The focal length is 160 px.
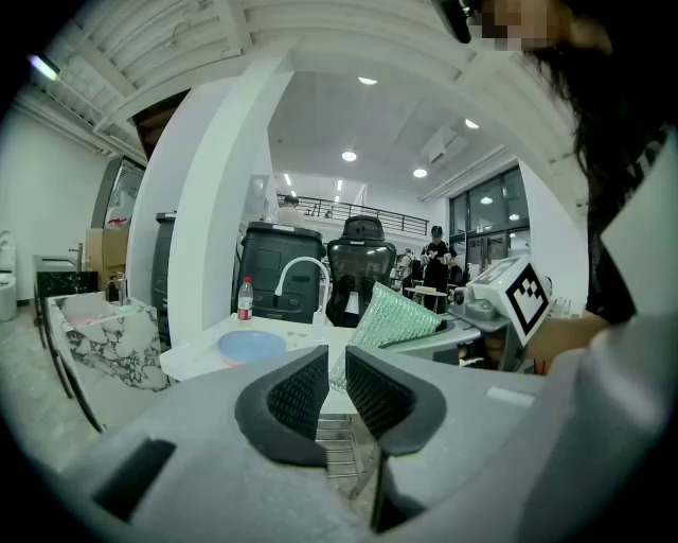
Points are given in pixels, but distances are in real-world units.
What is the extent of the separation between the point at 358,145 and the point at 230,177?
569.0 centimetres

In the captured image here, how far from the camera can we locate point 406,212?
20.917 ft

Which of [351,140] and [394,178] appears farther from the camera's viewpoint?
[394,178]

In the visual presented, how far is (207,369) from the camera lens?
1.109ft

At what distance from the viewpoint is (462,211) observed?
5.024m

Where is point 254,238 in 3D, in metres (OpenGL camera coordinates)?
(-0.545, 0.196, -0.962)

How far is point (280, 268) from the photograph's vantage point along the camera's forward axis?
988 millimetres

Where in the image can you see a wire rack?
(341, 451)

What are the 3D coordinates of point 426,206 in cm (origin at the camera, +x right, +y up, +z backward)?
(395.6, 279.9, -644.0)

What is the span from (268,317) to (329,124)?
18.326 feet

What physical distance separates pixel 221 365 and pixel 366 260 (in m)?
1.000

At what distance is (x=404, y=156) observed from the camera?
477.5cm

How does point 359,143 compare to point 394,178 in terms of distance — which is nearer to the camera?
point 359,143

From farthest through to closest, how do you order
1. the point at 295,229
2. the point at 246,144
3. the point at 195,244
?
the point at 295,229 → the point at 246,144 → the point at 195,244

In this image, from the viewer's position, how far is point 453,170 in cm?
430.4

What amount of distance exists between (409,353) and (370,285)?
104.9 centimetres

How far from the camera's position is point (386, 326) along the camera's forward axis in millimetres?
158

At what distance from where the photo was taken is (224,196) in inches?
23.07
